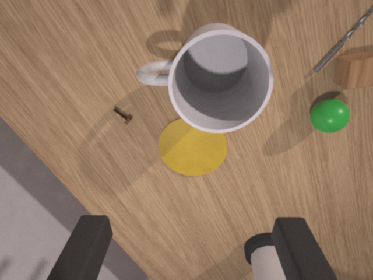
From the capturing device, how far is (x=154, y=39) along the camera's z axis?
0.250 metres

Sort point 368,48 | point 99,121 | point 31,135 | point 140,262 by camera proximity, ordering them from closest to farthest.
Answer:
point 368,48, point 99,121, point 31,135, point 140,262

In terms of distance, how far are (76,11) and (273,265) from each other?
44.9 cm

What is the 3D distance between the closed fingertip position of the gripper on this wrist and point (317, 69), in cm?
24.6

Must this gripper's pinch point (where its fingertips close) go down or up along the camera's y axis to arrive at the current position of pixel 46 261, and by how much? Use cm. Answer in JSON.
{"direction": "down", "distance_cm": 25.4}

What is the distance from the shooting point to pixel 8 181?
50.2cm

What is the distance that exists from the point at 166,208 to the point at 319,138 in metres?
0.264

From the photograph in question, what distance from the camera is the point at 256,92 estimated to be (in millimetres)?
195

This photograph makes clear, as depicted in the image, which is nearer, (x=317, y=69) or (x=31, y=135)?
(x=317, y=69)

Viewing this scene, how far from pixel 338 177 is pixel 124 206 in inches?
13.83

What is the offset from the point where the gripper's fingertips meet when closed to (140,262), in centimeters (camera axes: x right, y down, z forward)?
(-10.3, 23.4, 39.3)

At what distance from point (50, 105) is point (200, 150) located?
218mm

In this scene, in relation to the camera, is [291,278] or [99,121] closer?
[291,278]

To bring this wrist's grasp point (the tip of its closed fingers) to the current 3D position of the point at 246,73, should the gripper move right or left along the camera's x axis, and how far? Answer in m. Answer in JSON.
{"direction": "right", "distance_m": 0.065}

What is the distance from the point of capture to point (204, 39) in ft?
0.796

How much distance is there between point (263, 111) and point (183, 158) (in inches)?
5.11

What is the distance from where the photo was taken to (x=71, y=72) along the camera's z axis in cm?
27.7

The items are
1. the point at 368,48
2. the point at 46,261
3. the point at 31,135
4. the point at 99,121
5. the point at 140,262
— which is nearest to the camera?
the point at 368,48

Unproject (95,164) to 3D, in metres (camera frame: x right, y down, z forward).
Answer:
(-0.145, 0.039, 0.349)

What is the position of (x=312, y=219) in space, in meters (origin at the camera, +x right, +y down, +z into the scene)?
(0.214, 0.136, 0.374)

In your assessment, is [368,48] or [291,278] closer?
[291,278]

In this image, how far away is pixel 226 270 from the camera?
469 mm

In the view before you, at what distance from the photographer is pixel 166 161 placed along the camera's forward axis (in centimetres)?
33.1

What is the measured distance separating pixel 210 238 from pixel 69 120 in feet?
1.060

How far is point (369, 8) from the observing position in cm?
22.0

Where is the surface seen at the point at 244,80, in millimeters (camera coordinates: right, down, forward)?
(65, -67, 244)

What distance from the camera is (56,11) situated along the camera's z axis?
244mm
